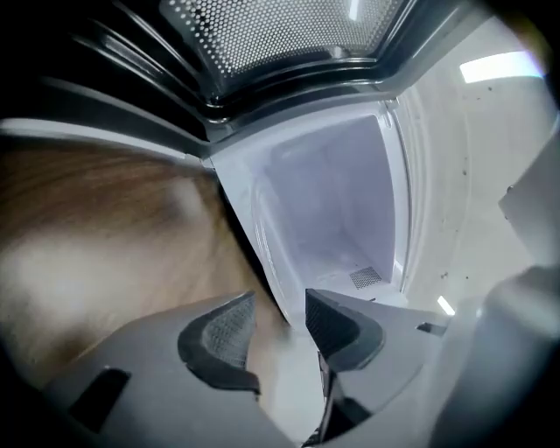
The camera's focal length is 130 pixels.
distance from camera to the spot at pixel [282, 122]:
4.4 in
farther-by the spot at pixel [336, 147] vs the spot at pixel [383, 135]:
5.7 in
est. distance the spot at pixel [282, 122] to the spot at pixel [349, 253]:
13.0 in
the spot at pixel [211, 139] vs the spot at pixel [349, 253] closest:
the spot at pixel [211, 139]
